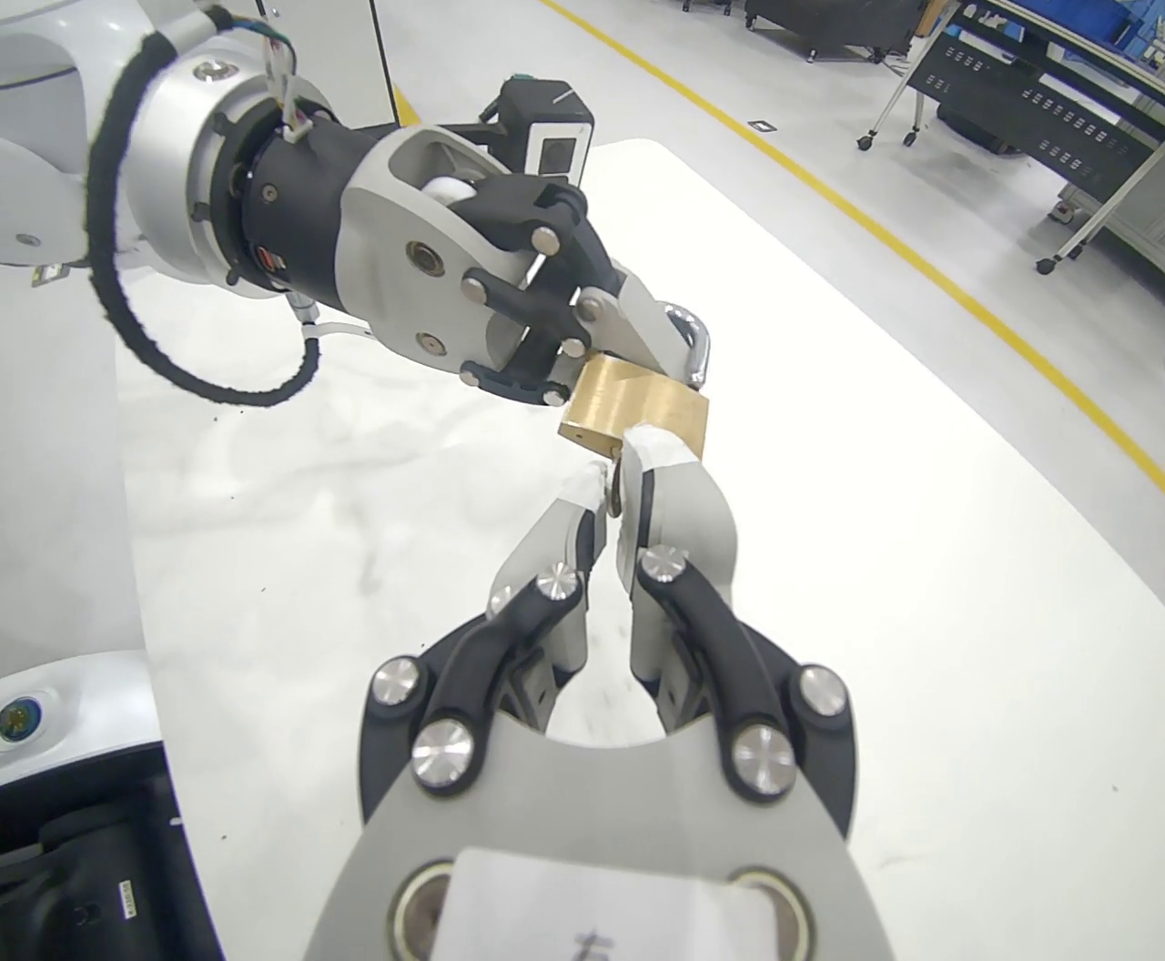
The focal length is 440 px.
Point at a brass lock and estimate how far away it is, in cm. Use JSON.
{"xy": [635, 409], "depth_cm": 14.0}
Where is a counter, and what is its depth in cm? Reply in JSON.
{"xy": [910, 566], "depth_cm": 28.2}
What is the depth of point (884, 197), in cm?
199.4
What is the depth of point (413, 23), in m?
2.858
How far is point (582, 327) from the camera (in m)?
0.137
